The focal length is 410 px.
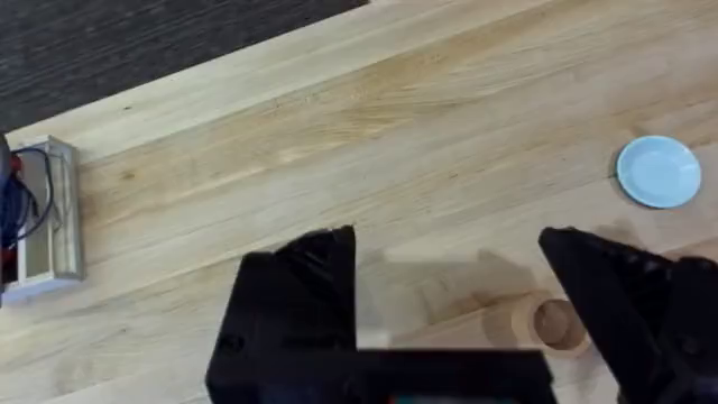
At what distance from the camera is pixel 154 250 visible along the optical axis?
0.498 meters

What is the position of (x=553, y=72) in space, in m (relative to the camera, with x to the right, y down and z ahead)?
(0.233, -0.157, 0.480)

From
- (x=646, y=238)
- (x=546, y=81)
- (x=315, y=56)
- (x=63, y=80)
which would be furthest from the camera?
(x=63, y=80)

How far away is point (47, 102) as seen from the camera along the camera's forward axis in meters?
1.693

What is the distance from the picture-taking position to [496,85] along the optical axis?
0.487 m

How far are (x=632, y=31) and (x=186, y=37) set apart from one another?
1.637 metres

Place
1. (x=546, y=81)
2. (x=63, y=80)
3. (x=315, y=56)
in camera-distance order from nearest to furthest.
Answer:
(x=546, y=81) → (x=315, y=56) → (x=63, y=80)

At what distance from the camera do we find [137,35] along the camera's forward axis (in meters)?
1.710

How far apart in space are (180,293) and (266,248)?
115 mm

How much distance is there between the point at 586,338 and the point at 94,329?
0.528 meters

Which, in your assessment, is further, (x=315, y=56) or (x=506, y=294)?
(x=315, y=56)

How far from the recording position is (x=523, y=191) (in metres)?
0.452

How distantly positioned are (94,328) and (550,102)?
1.959ft

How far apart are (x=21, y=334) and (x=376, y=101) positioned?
51.7cm

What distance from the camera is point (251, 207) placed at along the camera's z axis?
1.620ft

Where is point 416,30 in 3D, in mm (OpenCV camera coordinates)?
(78, -223, 519)

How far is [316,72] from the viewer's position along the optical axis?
0.526 m

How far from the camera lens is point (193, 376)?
1.494 ft

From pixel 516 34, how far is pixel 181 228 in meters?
0.474

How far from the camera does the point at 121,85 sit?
1660mm

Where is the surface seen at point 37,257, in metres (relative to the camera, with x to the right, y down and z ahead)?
(-0.373, 0.060, 0.479)

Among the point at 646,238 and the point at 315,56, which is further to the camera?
the point at 315,56

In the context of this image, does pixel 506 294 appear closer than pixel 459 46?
Yes
